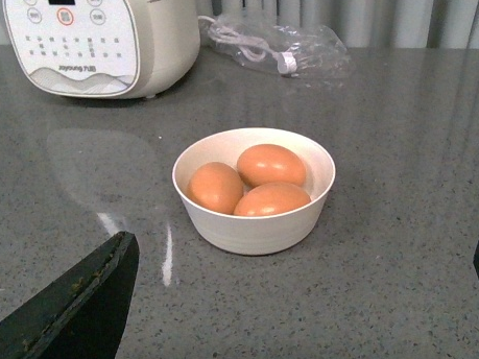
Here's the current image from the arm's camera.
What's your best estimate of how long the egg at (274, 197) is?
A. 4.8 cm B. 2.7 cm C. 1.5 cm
A

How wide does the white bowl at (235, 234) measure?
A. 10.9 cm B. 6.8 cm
A

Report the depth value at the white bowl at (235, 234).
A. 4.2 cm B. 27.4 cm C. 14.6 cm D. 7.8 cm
B

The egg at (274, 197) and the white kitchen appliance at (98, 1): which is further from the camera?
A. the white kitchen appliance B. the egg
A

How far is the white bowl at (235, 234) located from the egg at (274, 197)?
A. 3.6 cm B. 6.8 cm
A

